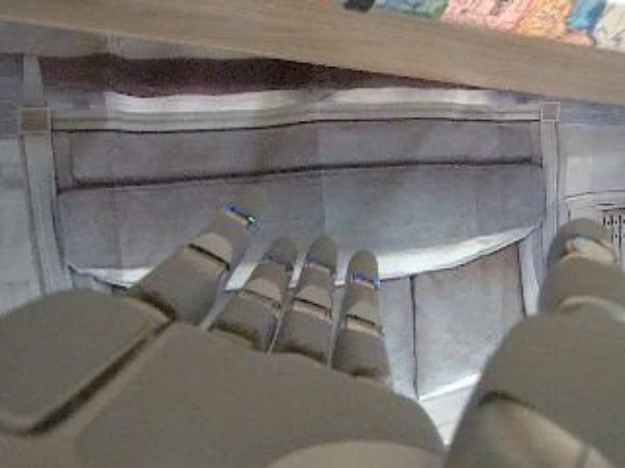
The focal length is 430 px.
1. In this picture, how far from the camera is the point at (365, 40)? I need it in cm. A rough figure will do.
42
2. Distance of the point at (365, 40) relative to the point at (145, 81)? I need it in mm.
242
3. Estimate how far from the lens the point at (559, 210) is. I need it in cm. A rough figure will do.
57
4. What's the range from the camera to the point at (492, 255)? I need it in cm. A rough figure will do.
56
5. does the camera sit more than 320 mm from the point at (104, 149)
Yes
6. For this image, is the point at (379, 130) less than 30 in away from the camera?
Yes
